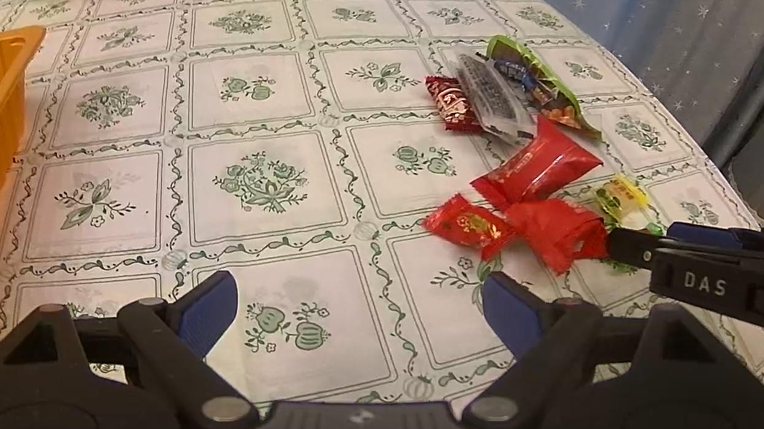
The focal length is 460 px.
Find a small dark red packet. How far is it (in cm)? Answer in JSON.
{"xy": [460, 223], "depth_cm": 23.8}
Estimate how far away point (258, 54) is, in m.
0.341
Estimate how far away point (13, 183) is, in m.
0.231
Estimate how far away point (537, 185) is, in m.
0.246
